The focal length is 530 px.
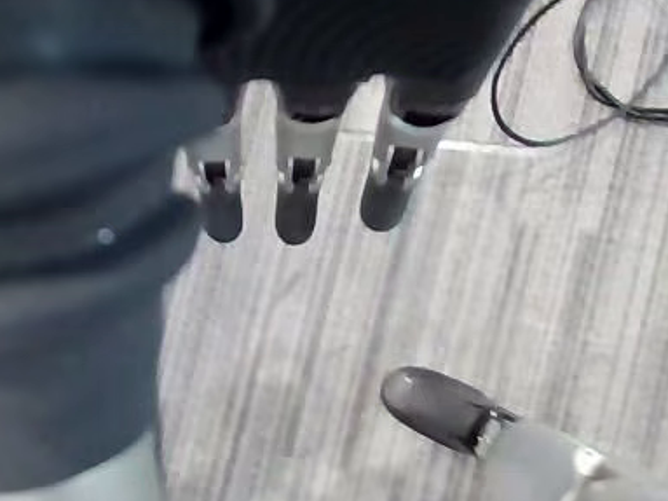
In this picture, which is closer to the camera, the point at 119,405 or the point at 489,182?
the point at 119,405

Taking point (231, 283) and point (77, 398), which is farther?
point (231, 283)

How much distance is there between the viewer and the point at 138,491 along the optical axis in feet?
0.19

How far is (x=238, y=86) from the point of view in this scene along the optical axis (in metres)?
0.06

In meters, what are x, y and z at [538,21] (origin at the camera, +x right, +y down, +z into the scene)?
(0.233, -0.261, 0.670)

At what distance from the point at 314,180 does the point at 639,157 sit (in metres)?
0.54

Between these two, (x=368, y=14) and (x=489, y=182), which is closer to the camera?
(x=368, y=14)

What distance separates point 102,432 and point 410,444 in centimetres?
57.4

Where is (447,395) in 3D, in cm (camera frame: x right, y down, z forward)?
(11.9, 15.4, 55.9)

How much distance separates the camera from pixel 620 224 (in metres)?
0.58

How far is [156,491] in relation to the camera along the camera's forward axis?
0.06 m

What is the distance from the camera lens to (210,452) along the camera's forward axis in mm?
644

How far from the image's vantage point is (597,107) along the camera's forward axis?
62.4 centimetres

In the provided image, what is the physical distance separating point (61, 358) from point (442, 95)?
8.1 cm

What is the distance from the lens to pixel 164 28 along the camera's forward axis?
0.04 m

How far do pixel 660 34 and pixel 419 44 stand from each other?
67.4 centimetres

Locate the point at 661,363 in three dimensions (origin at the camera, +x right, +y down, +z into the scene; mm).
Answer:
(319, 113, 538)

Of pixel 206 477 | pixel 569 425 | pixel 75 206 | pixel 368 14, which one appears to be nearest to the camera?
pixel 75 206

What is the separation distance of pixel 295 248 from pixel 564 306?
1.041 feet

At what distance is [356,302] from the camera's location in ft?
2.11

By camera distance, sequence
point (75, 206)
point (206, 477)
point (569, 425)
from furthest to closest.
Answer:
1. point (206, 477)
2. point (569, 425)
3. point (75, 206)

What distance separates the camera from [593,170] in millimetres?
608

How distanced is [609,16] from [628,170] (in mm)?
180
